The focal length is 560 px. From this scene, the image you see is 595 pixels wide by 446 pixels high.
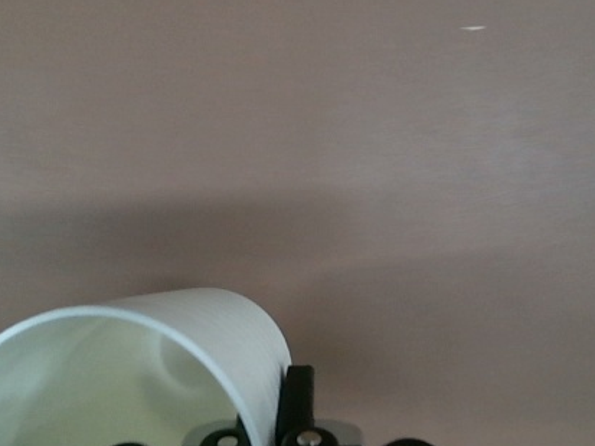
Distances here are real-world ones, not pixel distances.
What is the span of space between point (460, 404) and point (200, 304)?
0.460 ft

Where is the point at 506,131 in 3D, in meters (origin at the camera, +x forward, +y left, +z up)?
(0.249, -0.096, 0.042)

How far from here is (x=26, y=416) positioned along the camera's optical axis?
16.1 centimetres

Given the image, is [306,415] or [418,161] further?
[418,161]

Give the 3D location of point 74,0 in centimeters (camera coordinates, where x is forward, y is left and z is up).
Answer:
(26.0, 10.5, 10.5)

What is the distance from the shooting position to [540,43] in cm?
24.6

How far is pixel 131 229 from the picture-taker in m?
0.264

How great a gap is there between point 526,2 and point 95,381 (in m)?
0.237

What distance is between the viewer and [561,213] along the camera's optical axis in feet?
0.819

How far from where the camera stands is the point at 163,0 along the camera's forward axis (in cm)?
25.7

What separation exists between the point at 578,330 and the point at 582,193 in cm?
6.3

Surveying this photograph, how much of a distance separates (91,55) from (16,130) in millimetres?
50

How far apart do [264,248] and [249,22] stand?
0.345 feet

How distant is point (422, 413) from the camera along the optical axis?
0.259m

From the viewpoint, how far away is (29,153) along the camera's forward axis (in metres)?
0.265

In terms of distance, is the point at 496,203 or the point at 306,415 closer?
the point at 306,415

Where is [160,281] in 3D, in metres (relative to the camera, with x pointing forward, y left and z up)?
(0.264, 0.064, -0.027)

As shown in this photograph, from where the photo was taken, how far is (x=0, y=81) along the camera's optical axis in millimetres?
264

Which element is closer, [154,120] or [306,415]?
[306,415]

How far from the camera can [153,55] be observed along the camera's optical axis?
0.848 ft

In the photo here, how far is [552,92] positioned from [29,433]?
0.791 ft
